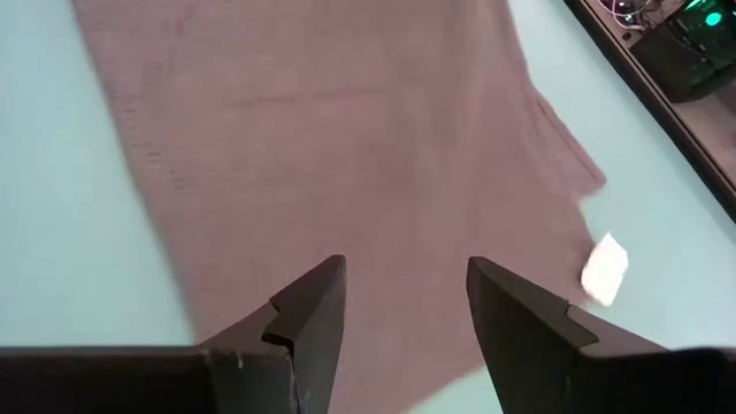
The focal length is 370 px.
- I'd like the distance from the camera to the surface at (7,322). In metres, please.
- 0.184 m
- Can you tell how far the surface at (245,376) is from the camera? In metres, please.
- 0.041 m
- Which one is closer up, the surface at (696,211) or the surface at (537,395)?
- The surface at (537,395)
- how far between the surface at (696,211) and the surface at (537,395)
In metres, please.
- 0.478 m
